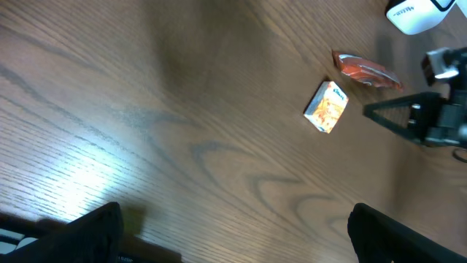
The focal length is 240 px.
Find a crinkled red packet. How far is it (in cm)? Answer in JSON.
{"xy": [362, 69], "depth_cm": 42.8}
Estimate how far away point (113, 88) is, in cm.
30.3
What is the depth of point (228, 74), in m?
0.358
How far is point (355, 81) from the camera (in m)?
0.452
